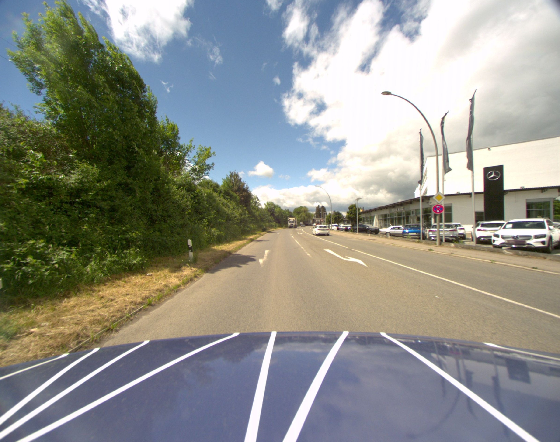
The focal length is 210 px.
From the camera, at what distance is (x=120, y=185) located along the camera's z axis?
774 cm

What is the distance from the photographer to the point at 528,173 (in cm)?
2627

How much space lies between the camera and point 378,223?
53.4 meters

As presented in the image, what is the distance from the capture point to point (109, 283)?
546 cm

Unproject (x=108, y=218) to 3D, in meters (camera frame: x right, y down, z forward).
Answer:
(-6.19, -0.09, 7.47)

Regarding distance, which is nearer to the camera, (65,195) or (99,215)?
(65,195)

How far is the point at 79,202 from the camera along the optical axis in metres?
6.35

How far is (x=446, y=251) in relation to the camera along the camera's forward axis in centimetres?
1213

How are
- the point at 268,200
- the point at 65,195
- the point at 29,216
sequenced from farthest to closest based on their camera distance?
1. the point at 268,200
2. the point at 65,195
3. the point at 29,216

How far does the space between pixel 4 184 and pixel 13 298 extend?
3.05m

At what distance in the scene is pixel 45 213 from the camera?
5.42 m

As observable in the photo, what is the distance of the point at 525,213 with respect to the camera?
86.8ft

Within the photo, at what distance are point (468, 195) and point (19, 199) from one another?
130 feet

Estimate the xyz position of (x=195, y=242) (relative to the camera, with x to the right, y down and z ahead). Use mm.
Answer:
(-4624, 1204, 11386)

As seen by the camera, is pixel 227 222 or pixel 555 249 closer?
pixel 555 249

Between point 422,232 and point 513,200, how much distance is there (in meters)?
19.1

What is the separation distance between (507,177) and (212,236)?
3571 cm

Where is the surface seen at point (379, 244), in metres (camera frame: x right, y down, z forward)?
(7.88, 1.92, 17.08)

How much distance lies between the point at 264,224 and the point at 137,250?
36103mm

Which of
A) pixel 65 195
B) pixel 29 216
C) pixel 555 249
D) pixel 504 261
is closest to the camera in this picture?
pixel 29 216

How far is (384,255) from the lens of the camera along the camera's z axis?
433 inches

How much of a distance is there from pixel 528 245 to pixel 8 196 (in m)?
18.7
